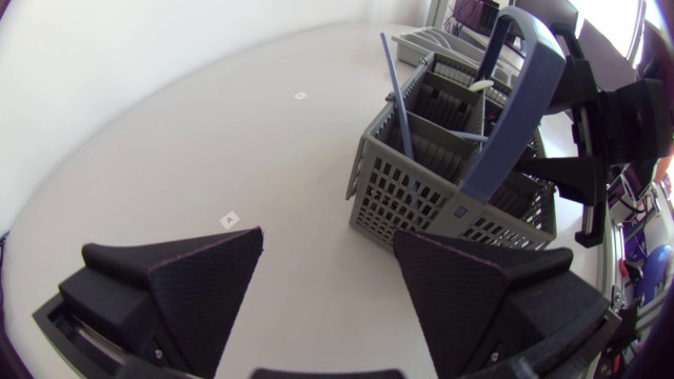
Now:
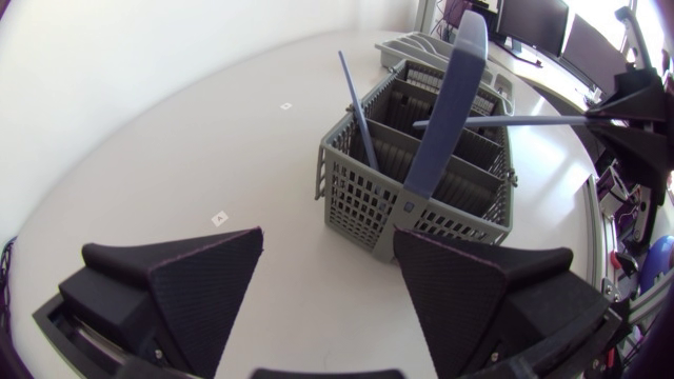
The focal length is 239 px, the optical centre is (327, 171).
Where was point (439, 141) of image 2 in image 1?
[512, 139]
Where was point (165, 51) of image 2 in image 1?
[170, 35]
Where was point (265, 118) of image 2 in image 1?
[278, 108]
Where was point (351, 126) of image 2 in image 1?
[391, 118]
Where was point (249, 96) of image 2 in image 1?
[258, 84]
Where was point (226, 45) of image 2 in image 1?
[234, 32]
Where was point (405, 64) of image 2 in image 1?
[434, 57]
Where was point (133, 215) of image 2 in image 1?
[130, 212]
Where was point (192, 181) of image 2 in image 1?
[196, 175]
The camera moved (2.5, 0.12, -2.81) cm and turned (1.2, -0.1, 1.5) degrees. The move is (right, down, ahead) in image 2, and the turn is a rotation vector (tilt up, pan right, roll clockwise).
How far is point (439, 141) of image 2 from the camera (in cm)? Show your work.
In image 1: (512, 139)
Lens distortion: too large to triangulate
Estimated depth ≈ 11.2 cm
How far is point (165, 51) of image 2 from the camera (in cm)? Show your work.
In image 1: (170, 35)
Lens distortion: too large to triangulate
Estimated depth ≈ 38.7 cm
